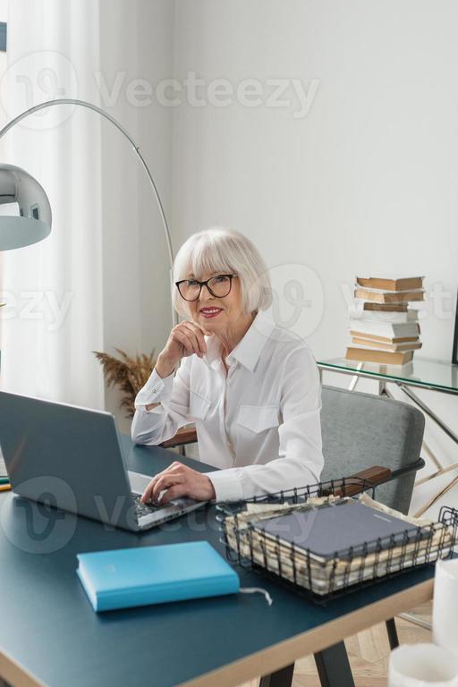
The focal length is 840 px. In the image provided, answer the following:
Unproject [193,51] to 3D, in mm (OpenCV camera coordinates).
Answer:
(-155, -1283, 3662)

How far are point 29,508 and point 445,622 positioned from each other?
30.0 inches

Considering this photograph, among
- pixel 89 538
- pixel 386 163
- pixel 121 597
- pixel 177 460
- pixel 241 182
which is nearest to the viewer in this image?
pixel 121 597

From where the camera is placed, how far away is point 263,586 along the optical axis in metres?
1.18

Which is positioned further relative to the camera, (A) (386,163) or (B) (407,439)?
(A) (386,163)

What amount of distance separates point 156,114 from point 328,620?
302cm

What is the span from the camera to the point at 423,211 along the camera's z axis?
2884 millimetres

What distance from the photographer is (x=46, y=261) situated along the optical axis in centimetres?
330

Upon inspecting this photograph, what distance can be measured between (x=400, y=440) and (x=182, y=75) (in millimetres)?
2246

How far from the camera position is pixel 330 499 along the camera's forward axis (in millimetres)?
1403

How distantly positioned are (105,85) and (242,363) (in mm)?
1904

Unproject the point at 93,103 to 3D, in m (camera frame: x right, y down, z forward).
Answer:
(-0.55, -0.97, 3.36)

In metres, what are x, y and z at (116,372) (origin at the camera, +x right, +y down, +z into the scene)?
(-0.46, 0.12, 3.48)

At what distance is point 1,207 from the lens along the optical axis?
71.0 inches

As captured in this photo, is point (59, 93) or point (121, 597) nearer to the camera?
point (121, 597)

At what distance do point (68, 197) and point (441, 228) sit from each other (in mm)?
1443

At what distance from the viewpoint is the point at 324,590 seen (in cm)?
113

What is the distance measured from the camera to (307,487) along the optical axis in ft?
4.60

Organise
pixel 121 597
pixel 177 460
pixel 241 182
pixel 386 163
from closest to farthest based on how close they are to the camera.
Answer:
pixel 121 597 → pixel 177 460 → pixel 386 163 → pixel 241 182

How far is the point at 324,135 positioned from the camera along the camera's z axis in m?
3.17

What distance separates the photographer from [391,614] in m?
1.17

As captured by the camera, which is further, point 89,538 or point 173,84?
point 173,84

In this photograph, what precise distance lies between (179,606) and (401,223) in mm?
2105
